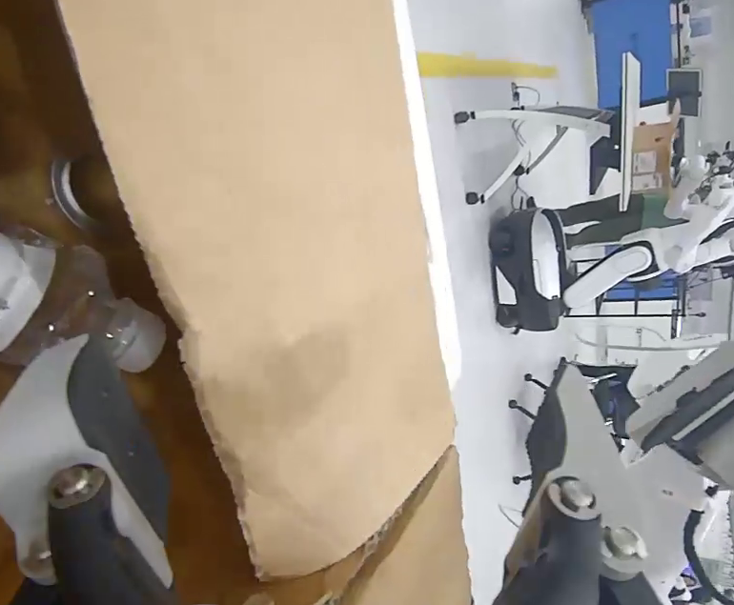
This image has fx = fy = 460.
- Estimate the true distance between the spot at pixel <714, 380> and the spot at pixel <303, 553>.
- 0.191 meters
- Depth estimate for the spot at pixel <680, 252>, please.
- 2.253 meters
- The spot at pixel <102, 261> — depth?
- 0.186 meters
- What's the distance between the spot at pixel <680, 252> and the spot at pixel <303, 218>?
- 2.601 meters
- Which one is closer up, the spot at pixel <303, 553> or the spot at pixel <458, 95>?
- the spot at pixel <303, 553>
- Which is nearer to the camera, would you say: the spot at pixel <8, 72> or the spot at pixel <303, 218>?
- the spot at pixel <303, 218>
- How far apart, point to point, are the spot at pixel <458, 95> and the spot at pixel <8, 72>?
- 2.531 meters
